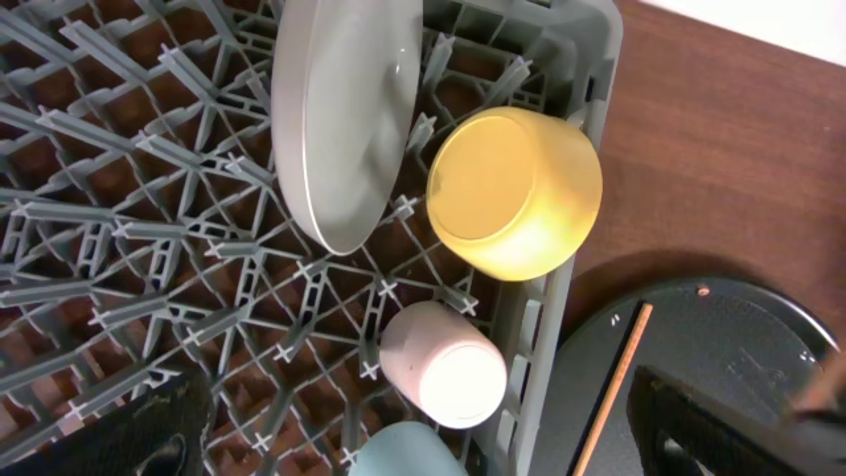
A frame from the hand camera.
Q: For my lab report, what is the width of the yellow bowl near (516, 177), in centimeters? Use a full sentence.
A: The real-world width of the yellow bowl near (516, 177) is close to 11.2 centimeters.
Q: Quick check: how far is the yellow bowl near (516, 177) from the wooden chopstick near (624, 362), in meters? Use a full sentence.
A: In the real scene, the yellow bowl near (516, 177) and the wooden chopstick near (624, 362) are separated by 0.234 meters, point to point.
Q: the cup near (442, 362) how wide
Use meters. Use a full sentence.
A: The real-world width of the cup near (442, 362) is close to 0.061 meters.
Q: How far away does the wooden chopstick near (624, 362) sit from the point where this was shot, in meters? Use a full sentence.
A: From the viewpoint of this photo, the wooden chopstick near (624, 362) is 0.382 meters away.
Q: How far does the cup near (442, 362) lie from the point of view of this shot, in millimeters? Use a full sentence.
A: Along the camera's viewing axis, the cup near (442, 362) is 255 millimeters out.
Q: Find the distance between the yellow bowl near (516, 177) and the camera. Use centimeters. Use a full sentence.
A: Along the camera's viewing axis, the yellow bowl near (516, 177) is 25.1 centimeters out.
